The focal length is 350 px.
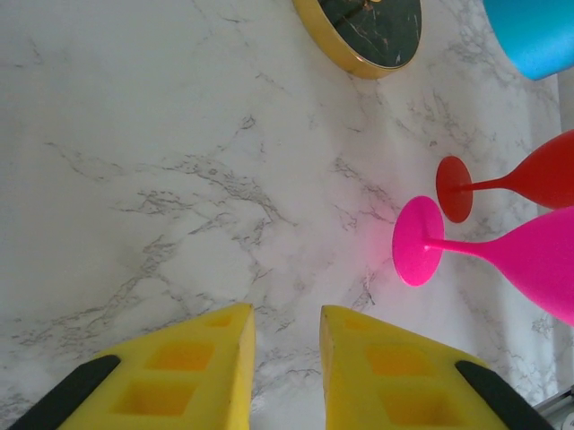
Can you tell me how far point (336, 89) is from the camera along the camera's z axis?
0.29 metres

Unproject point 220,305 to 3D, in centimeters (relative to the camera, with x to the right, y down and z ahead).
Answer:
(-4.0, 5.6, 21.4)

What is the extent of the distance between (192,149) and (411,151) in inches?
8.87

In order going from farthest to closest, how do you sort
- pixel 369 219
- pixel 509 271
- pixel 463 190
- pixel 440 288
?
pixel 463 190
pixel 440 288
pixel 369 219
pixel 509 271

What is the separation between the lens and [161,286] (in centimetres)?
19.5

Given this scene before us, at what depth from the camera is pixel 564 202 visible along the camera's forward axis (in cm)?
29.1

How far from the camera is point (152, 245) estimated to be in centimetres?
19.4

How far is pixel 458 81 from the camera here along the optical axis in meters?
0.42

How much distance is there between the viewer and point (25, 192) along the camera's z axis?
0.16 metres

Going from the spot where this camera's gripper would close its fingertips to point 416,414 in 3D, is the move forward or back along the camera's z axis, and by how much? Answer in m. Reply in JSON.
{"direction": "back", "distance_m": 0.035}

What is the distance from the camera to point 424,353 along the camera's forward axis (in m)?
0.07

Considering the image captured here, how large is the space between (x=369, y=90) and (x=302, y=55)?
0.08 metres

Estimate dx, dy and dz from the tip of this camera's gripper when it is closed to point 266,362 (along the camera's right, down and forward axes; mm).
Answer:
(-13, 68, 135)

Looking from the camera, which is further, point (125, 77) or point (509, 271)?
point (509, 271)

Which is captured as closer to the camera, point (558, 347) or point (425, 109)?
point (425, 109)

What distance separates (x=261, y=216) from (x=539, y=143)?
1.778 ft

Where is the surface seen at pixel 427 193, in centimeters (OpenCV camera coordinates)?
(14.4, -2.1, 35.7)

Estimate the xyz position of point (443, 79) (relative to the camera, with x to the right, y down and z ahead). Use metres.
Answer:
(0.179, -0.153, 0.396)

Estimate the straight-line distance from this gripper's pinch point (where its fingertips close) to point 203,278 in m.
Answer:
0.12

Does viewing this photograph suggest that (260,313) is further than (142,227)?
Yes

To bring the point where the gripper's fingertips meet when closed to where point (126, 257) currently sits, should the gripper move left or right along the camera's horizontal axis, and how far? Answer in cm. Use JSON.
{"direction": "left", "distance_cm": 8.6}

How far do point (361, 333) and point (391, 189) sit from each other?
266 mm

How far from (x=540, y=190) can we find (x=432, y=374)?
12.51 inches

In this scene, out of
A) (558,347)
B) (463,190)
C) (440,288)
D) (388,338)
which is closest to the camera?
(388,338)

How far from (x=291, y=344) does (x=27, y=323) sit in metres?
0.15

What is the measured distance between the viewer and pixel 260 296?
232 mm

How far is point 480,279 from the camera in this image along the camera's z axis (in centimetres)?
40.6
